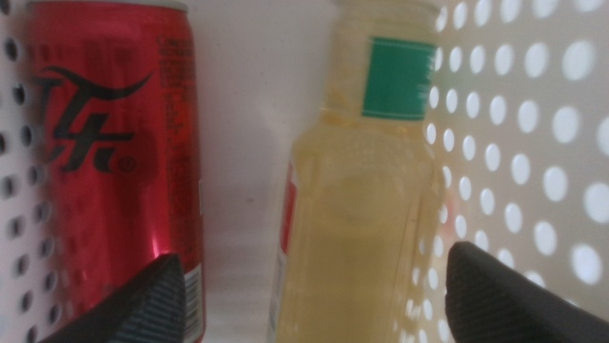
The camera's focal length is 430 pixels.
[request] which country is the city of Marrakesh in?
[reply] Marrakesh is in Morocco.
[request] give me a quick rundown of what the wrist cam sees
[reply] The camera is looking at two drinks lying between white walls full of round holes, probably a basket or bin. One is red with black lettering, the other is a container of pale yellow liquid with a green band near its neck. Two dark, blurry gripper tips show at the bottom edge.
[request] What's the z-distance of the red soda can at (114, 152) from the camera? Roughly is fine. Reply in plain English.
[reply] Its depth is about 15 cm.
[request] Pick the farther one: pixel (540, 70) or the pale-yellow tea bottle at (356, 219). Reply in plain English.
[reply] That's the pale-yellow tea bottle at (356, 219).
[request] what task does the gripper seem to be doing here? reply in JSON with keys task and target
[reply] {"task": "picking up or placing a drink in a perforated white container", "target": "bottle of pale yellow liquid"}
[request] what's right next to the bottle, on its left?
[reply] a red can
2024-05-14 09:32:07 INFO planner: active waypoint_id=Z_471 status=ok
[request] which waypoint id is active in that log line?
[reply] Z_471
